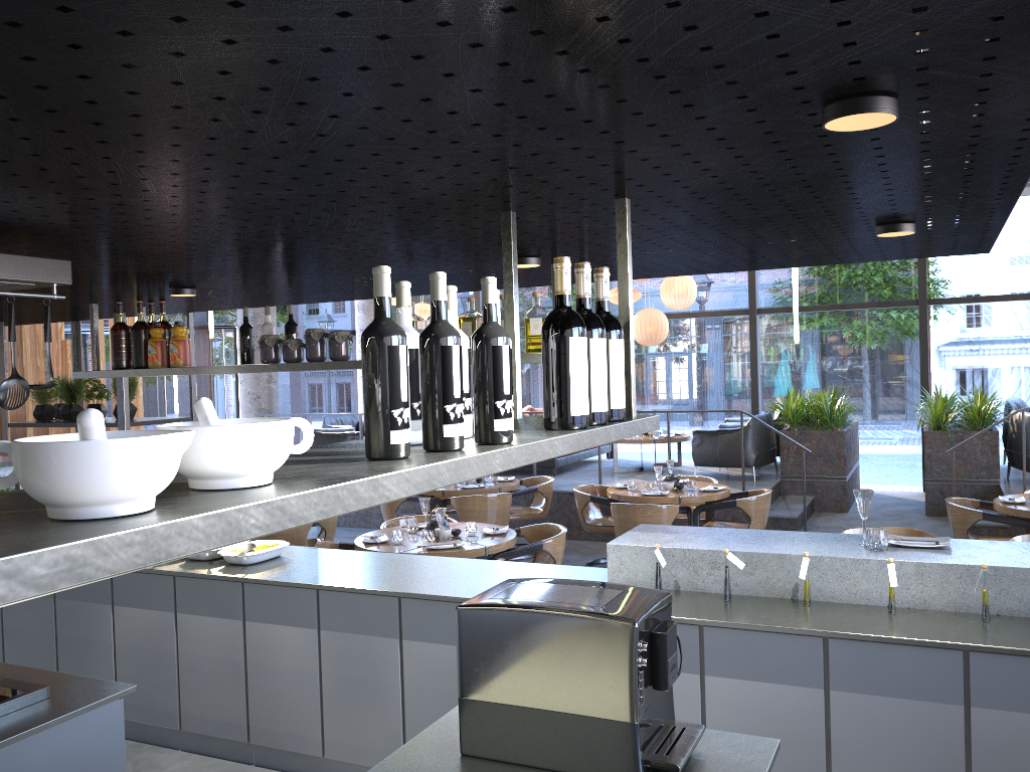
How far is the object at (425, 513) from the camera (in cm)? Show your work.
Edges: (419, 496), (425, 526)
Actual size ≈ 21.4 cm
Size in the image = √((425 − 419)² + (526 − 496)²) = 31 px
Focal length ≈ 890 px
Depth = focal length × actual size ÷ size in the image = 890 × 21.4 ÷ 31 = 614.4 cm
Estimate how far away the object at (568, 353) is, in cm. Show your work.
Edges: (564, 256), (568, 428)
Actual size ≈ 38.0 cm
Size in the image = √((568 − 564)² + (428 − 256)²) = 172 px
Depth = focal length × actual size ÷ size in the image = 890 × 38.0 ÷ 172 = 196.6 cm
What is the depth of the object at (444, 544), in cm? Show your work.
Edges: (420, 547), (463, 542)
Actual size ≈ 27.6 cm
Size in the image = √((463 − 420)² + (547 − 542)²) = 43 px
Depth = focal length × actual size ÷ size in the image = 890 × 27.6 ÷ 43 = 571.3 cm
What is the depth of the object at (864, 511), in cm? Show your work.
Edges: (857, 489), (867, 545)
Actual size ≈ 23.7 cm
Size in the image = √((867 − 857)² + (545 − 489)²) = 57 px
Depth = focal length × actual size ÷ size in the image = 890 × 23.7 ÷ 57 = 370.1 cm
